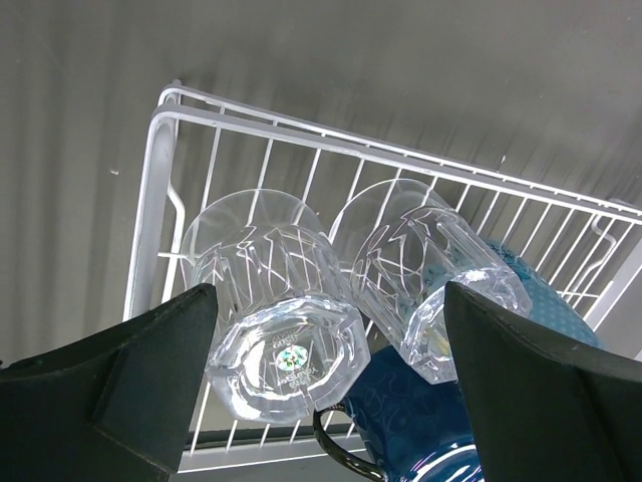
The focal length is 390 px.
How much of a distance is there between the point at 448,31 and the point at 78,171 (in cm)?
23.9

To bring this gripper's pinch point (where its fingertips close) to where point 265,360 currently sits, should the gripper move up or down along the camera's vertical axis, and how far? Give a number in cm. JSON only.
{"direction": "down", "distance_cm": 2.8}

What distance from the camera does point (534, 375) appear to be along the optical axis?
8.2 centimetres

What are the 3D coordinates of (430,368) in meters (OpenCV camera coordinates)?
(0.051, 0.062, 0.191)

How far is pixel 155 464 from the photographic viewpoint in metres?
0.099

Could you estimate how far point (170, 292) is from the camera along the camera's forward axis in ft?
0.872

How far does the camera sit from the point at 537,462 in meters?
0.081

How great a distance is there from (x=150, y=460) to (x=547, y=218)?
1.203ft

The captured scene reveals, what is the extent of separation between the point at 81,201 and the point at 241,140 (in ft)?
0.327

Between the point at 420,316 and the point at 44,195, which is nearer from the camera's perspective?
the point at 420,316

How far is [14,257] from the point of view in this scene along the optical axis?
0.231 m

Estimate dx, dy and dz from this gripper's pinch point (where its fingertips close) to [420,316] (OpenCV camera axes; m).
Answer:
(0.041, 0.014, 0.023)

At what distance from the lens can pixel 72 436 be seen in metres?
0.068

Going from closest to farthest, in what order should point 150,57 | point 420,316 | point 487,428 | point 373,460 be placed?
point 487,428 < point 420,316 < point 150,57 < point 373,460

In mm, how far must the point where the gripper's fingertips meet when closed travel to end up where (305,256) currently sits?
28

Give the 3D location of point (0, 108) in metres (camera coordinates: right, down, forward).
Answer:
(-0.164, -0.067, 0.195)

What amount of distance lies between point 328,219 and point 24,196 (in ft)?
0.604

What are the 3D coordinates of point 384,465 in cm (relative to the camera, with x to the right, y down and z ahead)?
(3.8, 14.6, 25.4)

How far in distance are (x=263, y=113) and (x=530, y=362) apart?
19.2 centimetres

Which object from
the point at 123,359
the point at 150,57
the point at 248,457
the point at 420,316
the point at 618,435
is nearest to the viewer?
the point at 618,435

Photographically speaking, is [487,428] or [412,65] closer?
[487,428]

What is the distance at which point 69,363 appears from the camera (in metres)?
0.075

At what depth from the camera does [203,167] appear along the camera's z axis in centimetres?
24.0

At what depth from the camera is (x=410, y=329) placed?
0.570 ft

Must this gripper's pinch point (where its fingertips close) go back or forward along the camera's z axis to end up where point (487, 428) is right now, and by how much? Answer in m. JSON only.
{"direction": "back", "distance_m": 0.042}

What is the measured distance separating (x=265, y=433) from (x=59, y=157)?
25.6 cm
